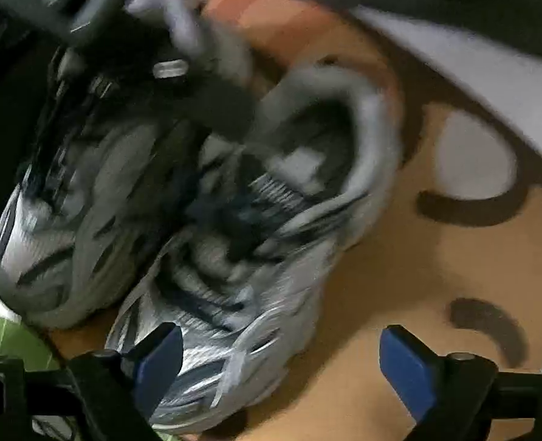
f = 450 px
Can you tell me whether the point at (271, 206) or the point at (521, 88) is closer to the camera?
The point at (271, 206) is in front.
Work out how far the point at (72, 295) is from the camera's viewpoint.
That's 0.267 m.
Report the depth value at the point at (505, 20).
Estimated at 0.351 m.
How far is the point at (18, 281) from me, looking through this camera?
0.251 m or so.
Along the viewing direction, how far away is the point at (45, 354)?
Maybe 0.310 m.
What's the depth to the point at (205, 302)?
I'd say 0.230 m.
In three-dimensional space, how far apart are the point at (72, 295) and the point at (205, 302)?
~0.100 m
